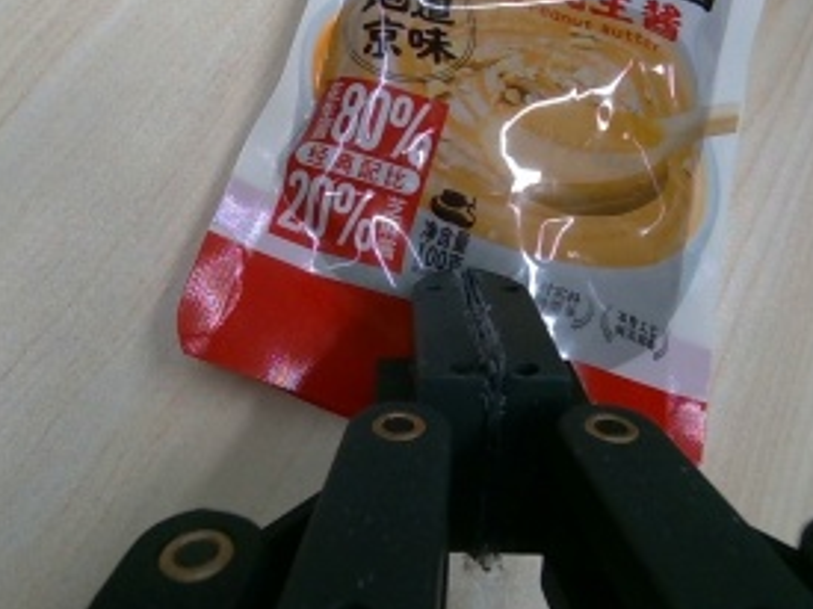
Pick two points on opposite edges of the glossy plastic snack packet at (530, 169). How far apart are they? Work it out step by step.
True span ~ 9.1 cm
Edges: (252, 131), (724, 197)
Span in the image = sqrt((724 - 252)**2 + (197 - 131)**2) = 477 px
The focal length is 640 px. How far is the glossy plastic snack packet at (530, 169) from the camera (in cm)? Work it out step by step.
Distance = focal length * true span / span in the image = 640 * 9.1 / 477 = 12.2 cm
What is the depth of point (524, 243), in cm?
11.2
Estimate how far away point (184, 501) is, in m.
0.099
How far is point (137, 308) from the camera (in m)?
0.105
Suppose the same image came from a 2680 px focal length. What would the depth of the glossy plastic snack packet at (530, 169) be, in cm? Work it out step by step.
Distance = focal length * true span / span in the image = 2680 * 9.1 / 477 = 51.1 cm
